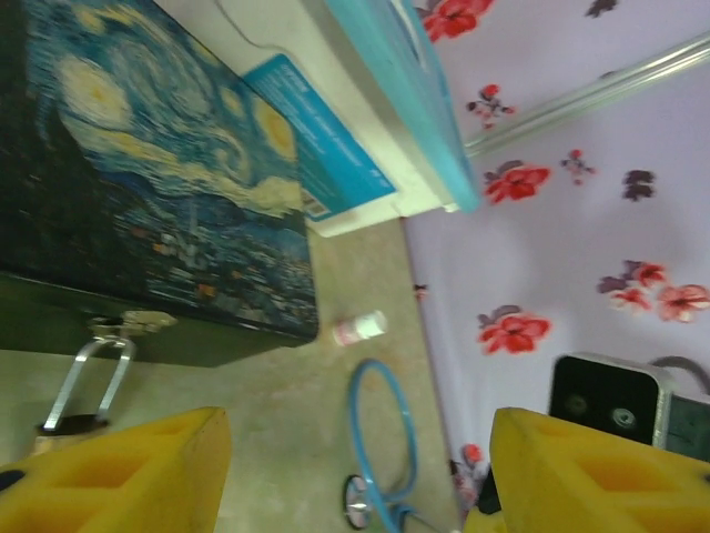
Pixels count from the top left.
From the hand's current position, the Starry-Night-painted tin box located at (144, 189) is to the left.
From the hand's current position, the small brass-gold padlock located at (69, 424) is to the left.
The small brass-gold padlock located at (69, 424) lies ahead of the gripper tips, along the gripper axis, by 2.4 in.
Measured along the approach axis, the fingertips are short of the Starry-Night-painted tin box located at (144, 189) by 4.4 in.
